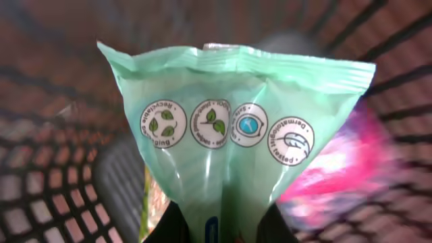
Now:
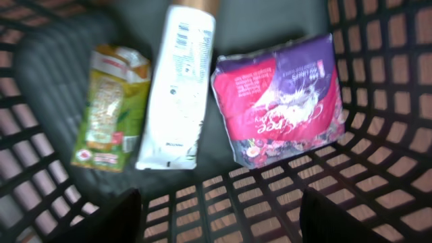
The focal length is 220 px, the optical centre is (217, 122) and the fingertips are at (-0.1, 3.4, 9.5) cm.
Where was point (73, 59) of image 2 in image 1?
[133, 161]
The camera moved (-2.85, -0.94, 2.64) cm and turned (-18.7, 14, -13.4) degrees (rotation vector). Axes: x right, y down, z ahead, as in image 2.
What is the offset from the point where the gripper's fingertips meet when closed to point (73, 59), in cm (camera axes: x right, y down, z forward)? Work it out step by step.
In image 1: (133, 161)
Lens distortion: small, but the parallax is too slight for a reliable depth
Estimated depth ~ 24.5 cm
Right of the camera ~ -16.2 cm
Down from the camera ~ -7.0 cm
From the fingertips = (right, down, depth) - fingertips = (-16.2, -7.0, 24.5) - (-0.1, 3.4, 9.5) = (-16.1, -10.4, 15.0) cm
Would the fingertips close on that exact spot? no
